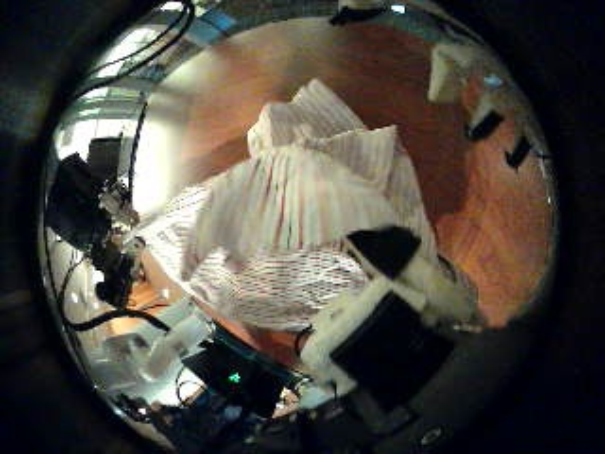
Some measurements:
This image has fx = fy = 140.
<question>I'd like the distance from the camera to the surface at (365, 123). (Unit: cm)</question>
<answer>approx. 10.1 centimeters</answer>
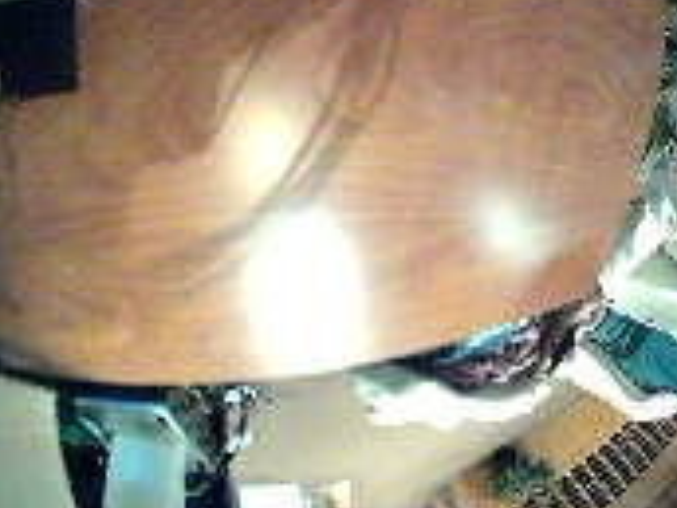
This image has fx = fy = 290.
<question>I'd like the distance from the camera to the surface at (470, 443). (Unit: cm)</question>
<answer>approx. 288.3 centimeters</answer>
